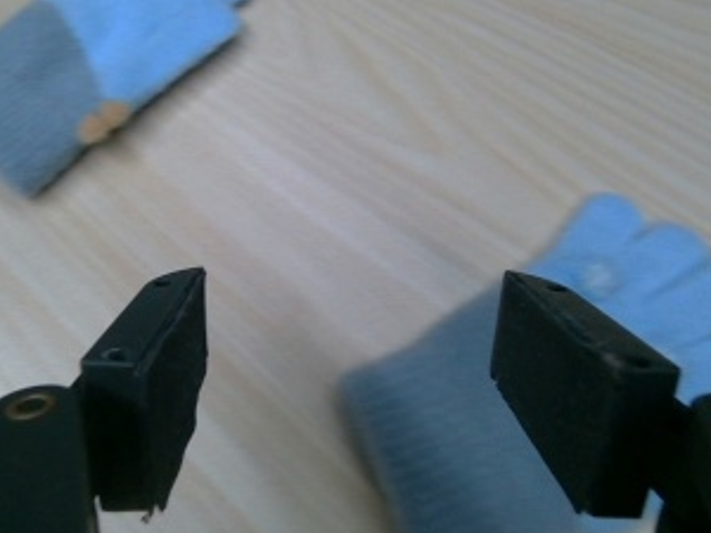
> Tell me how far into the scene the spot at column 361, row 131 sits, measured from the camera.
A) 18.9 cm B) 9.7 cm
A
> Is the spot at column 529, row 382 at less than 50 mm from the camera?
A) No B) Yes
A
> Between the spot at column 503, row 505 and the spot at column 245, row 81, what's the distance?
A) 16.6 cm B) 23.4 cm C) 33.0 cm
A
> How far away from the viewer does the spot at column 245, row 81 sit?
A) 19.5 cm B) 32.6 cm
A
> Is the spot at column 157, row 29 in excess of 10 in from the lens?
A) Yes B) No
B
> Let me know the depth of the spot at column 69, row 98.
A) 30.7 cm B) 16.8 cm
B
